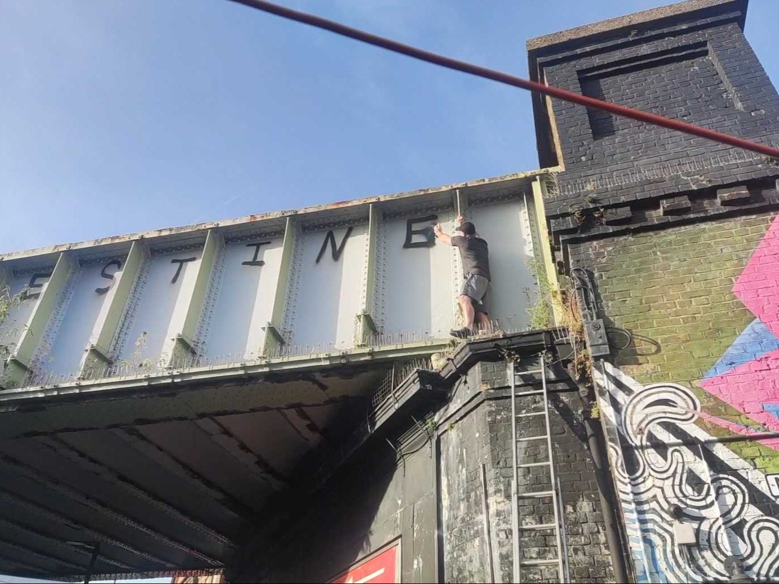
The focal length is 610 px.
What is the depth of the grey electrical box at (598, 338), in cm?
642.2
